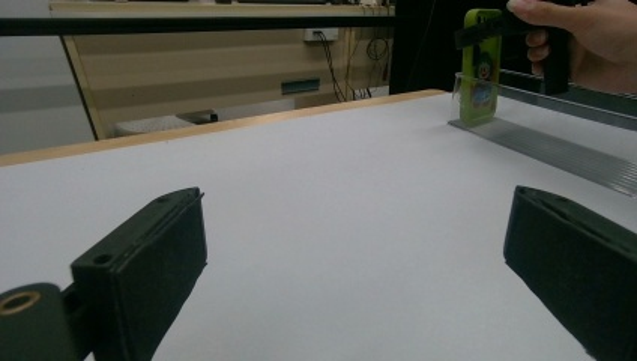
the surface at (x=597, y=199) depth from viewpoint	0.312 m.
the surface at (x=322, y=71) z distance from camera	1.667 m.
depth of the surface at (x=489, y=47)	0.460 m.
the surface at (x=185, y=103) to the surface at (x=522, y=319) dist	1.467 m.
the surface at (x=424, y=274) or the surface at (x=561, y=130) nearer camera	The surface at (x=424, y=274).
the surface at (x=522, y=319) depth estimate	0.193 m.
